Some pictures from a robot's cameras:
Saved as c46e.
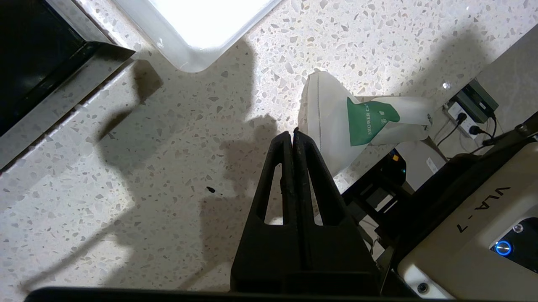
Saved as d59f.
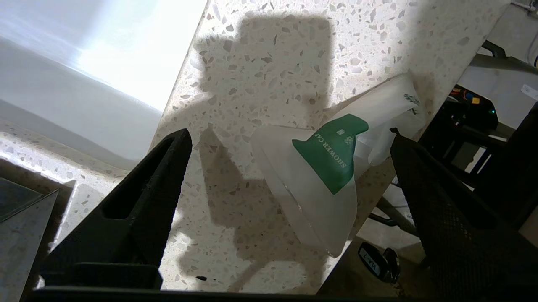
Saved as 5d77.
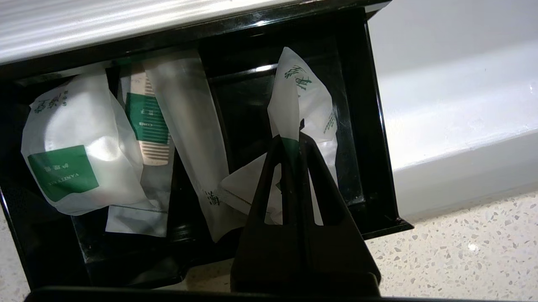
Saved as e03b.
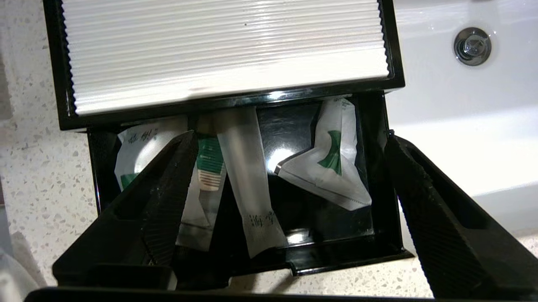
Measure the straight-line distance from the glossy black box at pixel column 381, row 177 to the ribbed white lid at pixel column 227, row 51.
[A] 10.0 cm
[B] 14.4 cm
B
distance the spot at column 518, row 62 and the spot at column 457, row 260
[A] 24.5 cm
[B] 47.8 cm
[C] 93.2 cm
B
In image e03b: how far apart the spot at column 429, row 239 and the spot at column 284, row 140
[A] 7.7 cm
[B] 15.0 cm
B
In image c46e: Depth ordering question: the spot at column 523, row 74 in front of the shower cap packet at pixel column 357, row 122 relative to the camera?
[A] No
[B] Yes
A
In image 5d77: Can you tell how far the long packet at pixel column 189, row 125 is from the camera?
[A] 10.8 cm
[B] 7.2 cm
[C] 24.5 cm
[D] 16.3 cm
D
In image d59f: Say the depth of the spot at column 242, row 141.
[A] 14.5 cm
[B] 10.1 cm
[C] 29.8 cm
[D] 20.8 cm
A
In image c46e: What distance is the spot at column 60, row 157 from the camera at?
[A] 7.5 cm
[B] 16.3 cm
B
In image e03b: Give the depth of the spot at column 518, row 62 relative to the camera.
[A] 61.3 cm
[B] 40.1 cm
B
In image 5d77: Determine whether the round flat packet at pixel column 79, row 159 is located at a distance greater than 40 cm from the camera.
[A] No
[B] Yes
A
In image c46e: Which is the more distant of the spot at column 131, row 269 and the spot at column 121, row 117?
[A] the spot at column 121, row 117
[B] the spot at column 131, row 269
B
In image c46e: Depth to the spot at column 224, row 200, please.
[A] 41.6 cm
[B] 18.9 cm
B
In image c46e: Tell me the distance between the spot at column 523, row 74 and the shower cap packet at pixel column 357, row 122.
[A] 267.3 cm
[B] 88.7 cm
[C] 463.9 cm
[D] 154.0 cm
D
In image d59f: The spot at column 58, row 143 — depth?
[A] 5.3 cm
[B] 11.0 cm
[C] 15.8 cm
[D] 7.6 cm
C
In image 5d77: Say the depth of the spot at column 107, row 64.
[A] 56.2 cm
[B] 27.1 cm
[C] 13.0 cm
C
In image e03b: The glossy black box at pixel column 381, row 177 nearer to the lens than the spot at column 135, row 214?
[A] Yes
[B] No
B
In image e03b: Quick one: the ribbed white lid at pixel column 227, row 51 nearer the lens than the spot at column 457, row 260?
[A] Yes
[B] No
B
